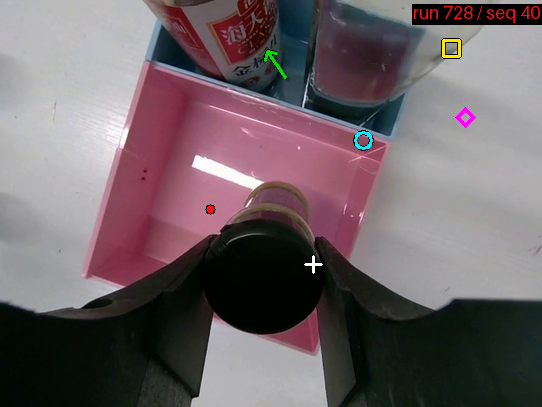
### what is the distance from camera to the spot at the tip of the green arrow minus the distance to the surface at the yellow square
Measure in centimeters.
9.2 centimeters

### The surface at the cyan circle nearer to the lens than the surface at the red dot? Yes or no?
Yes

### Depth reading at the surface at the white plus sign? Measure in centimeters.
11.0 centimeters

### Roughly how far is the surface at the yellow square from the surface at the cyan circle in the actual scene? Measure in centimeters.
11.3 centimeters

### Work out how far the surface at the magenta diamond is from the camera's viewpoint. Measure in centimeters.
27.9 centimeters

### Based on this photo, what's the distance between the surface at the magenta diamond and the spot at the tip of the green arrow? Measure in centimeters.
18.3 centimeters

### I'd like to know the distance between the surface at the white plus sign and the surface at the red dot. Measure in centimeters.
19.1 centimeters

